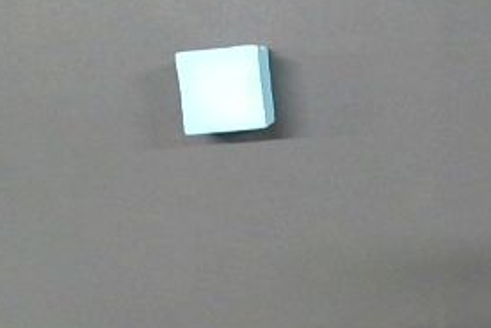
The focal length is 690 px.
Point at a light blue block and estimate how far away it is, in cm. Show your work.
Location: (226, 81)
Endpoints: (182, 94), (269, 85)
Size in the image = sqrt((269 - 182)^2 + (94 - 85)^2) = 87 px
Physical size: about 6.3 cm
Distance from the camera = focal length * physical size / size in the image = 690 * 6.3 / 87 = 50.0 cm
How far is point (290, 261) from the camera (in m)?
0.59
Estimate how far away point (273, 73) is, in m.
0.55
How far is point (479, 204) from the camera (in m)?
0.57
